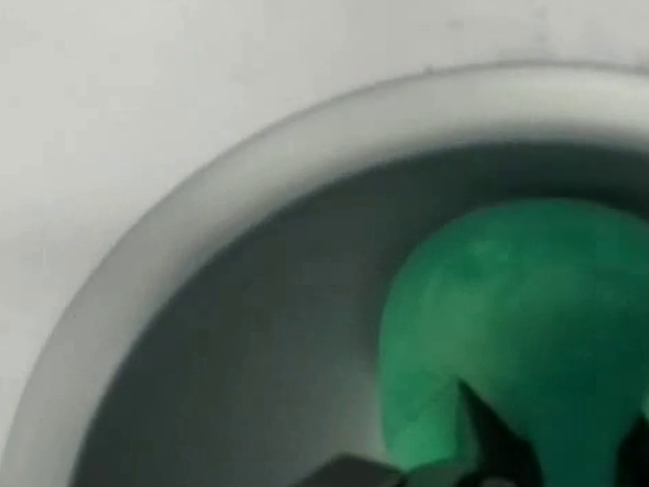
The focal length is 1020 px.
How far back from the lens is the green plush toy @ (533,300)?
Answer:
Roughly 14.8 cm.
So how far away from us is the point at (617,320) in this picture?
Answer:
Roughly 14.7 cm.
Depth estimate for the round grey sink @ (154,216), please.
Answer:
Roughly 16.3 cm.
Camera distance of the point at (568,123)?
Answer:
Roughly 15.7 cm.
What is the direct line distance between the green plush toy @ (533,300) and the round grey sink @ (154,216)?
Answer:
Roughly 6.1 cm.
Calculate the distance from the point at (568,123) to the point at (85,89).
Answer:
Roughly 7.6 cm.
The point at (85,89) — depth?
Answer:
Roughly 16.8 cm.
Give me the range from the camera to the point at (211,415).
Answer:
Roughly 16.6 cm.
